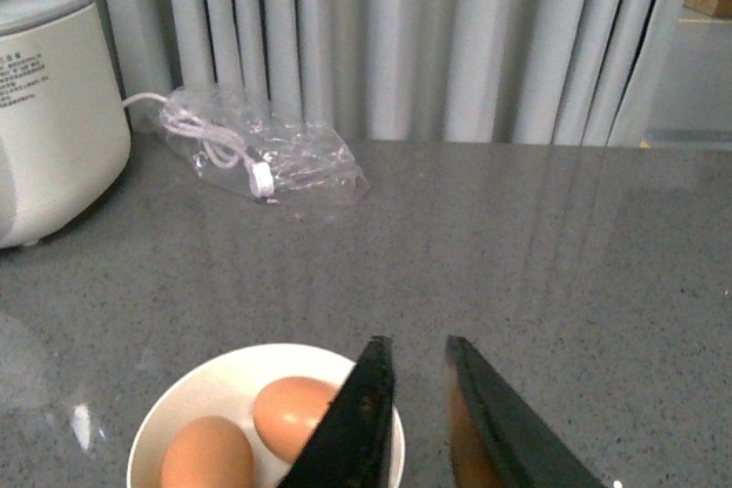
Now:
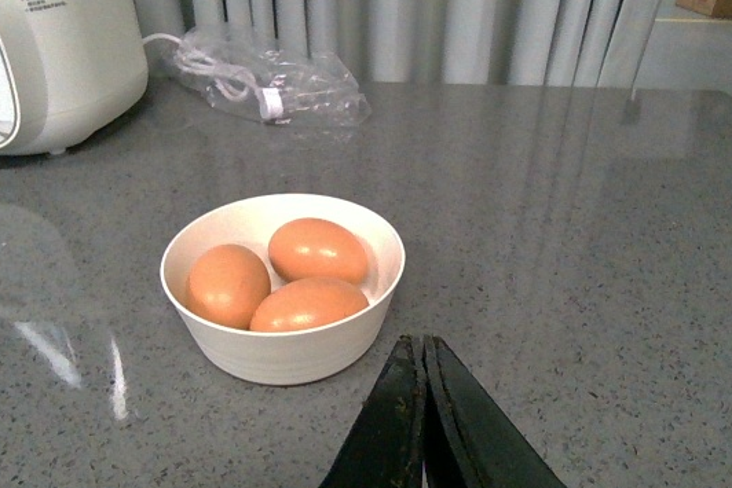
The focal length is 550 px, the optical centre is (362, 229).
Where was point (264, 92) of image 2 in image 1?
[254, 169]
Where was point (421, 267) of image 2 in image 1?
[422, 414]
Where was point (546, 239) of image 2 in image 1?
[558, 370]
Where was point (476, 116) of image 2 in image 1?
[480, 187]
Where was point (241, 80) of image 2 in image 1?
[231, 146]
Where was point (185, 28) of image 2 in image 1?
[172, 81]
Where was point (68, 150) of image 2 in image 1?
[41, 240]
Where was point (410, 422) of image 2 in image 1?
on the gripper
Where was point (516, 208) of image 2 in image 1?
[525, 323]
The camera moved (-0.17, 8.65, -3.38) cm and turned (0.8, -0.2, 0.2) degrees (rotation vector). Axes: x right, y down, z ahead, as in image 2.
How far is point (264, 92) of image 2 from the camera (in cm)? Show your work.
Match in image 1: (254, 169)
Lens distortion: small
With the camera's turn undone = (254, 169) rotated by (-0.8, 0.2, -0.2) degrees = (256, 177)
Parallax in y = 177 − 92 = 85 px
Pixels from centre = 177 − 229 = -52 px
Depth = (focal length × move down − pixels from centre × move ahead) / parallax = (550 × 8.65 − (-52) × (-3.38)) / 85 = (4757.5 − 175.76) / 85 = 4581.74 / 85 = 53.9 cm
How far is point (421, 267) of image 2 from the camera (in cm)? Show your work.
Match in image 1: (422, 414)
Lens distortion: small
With the camera's turn undone = (422, 414) rotated by (-0.8, 0.2, -0.2) degrees = (425, 422)
Parallax in y = 422 − 267 = 155 px
Pixels from centre = 422 − 229 = 193 px
Depth = (focal length × move down − pixels from centre × move ahead) / parallax = (550 × 8.65 − 193 × (-3.38)) / 155 = (4757.5 − (-652.34)) / 155 = 5409.84 / 155 = 34.9 cm
